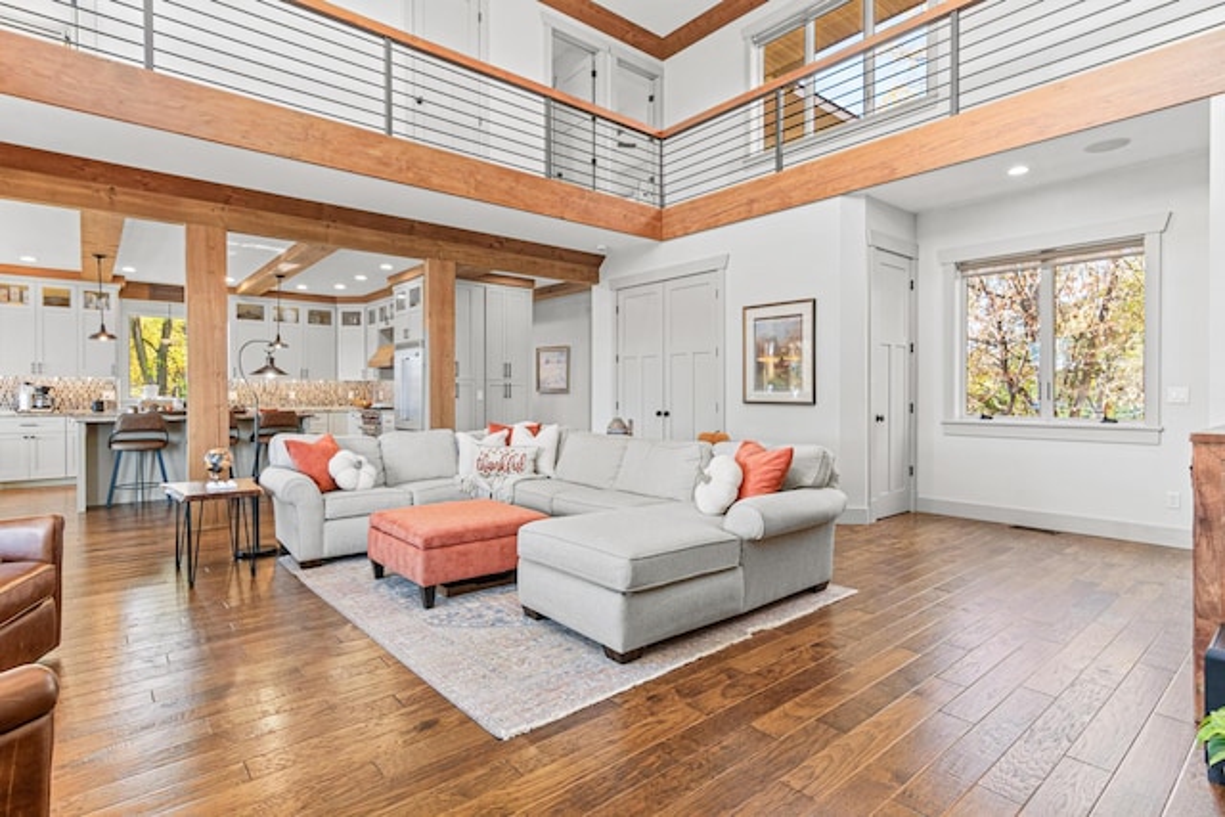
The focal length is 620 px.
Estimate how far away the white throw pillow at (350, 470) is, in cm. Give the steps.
Edge pixels: (328, 470), (378, 470)
Physical size ≈ 36.0 cm
Apparent size = 378 - 328 = 50 px
Depth = focal length × physical size / apparent size = 620 × 36.0 / 50 = 446.4 cm
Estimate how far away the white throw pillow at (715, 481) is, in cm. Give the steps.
Edge pixels: (717, 454), (717, 516)
Physical size ≈ 33.8 cm
Apparent size = 516 - 454 = 62 px
Depth = focal length × physical size / apparent size = 620 × 33.8 / 62 = 338.0 cm
